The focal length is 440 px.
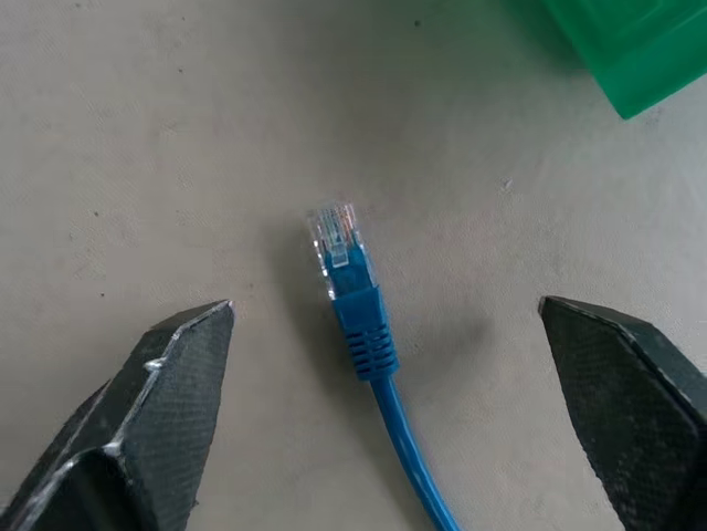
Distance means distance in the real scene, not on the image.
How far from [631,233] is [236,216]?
0.11 metres

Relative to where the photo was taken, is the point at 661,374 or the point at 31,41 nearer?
the point at 661,374

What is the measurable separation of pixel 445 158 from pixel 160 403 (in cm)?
8.9

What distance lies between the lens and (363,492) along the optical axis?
0.11 m

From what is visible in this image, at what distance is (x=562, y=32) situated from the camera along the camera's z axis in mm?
120

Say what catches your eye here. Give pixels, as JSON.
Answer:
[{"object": "blue cable", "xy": [386, 410]}]

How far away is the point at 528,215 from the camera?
11.7cm

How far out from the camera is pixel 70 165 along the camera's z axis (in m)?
0.10

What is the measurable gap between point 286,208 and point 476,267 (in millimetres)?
51

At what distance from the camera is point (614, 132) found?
0.12m

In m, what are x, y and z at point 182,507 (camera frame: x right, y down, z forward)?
(-0.027, 0.040, 0.072)

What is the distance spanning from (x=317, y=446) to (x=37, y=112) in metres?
0.11

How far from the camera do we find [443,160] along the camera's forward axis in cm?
11.6

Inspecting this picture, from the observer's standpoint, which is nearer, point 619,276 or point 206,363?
point 206,363

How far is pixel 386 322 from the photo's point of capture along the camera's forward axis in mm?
103

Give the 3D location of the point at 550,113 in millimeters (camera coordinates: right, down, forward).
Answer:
(56, -42, 120)

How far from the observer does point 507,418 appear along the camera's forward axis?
0.363 ft

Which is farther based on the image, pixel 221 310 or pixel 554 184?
pixel 554 184
